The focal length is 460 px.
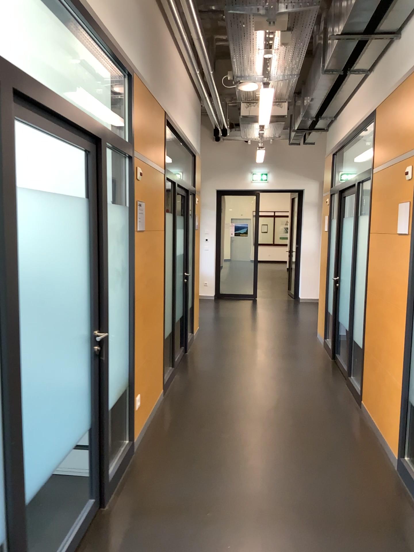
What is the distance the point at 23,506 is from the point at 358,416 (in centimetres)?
291

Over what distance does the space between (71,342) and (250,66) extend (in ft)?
11.9

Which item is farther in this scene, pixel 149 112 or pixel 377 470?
pixel 149 112

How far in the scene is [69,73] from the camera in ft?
11.4

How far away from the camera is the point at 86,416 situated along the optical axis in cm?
246

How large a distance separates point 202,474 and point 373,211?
242 centimetres

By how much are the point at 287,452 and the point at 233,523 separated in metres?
0.89

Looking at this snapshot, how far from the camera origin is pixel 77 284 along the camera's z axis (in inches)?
91.0

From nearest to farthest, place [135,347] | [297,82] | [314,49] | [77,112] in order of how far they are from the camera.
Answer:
[77,112], [135,347], [314,49], [297,82]

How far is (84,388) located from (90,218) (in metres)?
0.90

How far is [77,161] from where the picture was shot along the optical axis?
3383 millimetres

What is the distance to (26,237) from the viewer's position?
5.54ft

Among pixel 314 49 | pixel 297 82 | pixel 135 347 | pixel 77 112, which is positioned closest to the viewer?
pixel 77 112

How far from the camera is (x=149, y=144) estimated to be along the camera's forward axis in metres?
3.58

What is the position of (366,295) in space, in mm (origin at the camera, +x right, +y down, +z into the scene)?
(1331, 211, 3789)

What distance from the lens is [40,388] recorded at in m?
1.89

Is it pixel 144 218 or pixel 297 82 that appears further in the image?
pixel 297 82

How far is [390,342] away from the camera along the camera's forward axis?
335 cm

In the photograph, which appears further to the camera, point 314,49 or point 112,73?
point 314,49

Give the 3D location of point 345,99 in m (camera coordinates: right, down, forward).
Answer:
(1.46, -1.79, 4.79)

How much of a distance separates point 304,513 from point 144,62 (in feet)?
10.5

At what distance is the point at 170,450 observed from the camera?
128 inches

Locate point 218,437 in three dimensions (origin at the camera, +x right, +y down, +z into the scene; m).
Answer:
(0.09, 1.27, 3.46)
